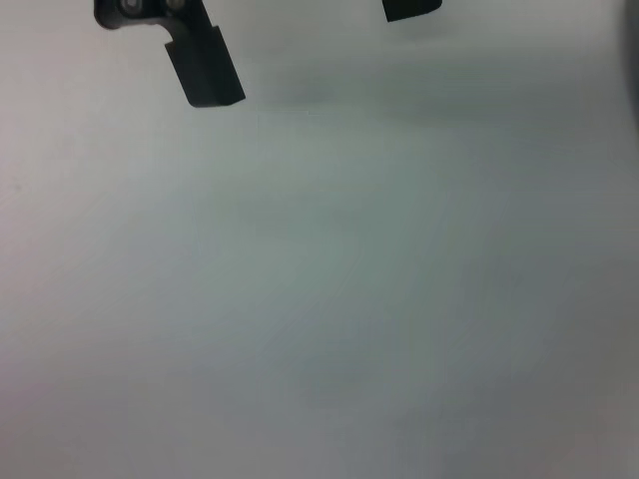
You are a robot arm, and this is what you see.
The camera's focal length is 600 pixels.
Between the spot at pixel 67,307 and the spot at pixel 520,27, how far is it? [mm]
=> Roughly 207 mm.
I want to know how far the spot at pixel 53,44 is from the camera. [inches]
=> Roughly 10.0 in.
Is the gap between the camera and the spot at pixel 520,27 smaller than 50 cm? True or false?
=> True.
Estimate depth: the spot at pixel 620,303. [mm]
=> Roughly 206 mm.
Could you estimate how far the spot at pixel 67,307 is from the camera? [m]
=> Roughly 0.212 m.
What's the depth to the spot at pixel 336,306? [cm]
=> Roughly 20.9 cm.
